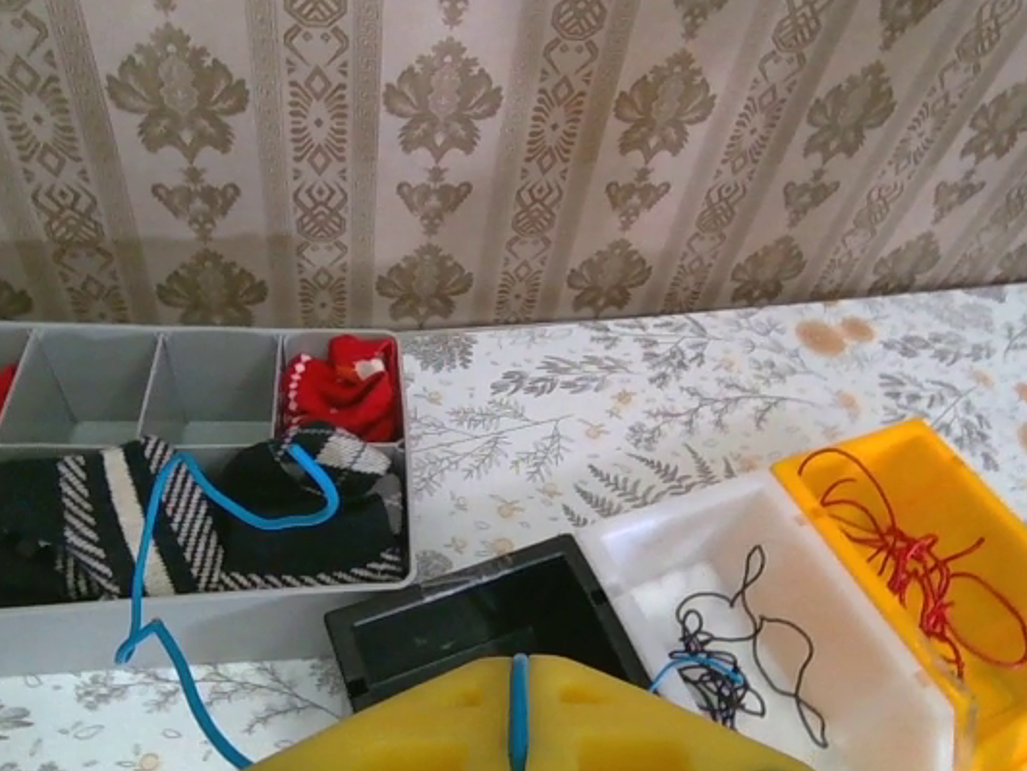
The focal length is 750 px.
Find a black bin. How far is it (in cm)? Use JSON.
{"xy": [460, 634], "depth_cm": 37.0}
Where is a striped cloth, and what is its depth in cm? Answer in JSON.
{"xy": [74, 518], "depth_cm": 31.0}
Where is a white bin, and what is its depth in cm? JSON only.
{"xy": [692, 514], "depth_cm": 38.2}
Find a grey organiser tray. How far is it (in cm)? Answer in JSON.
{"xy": [93, 364], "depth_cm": 38.8}
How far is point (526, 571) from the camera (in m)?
0.342
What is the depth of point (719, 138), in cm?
49.8
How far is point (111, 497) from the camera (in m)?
0.322
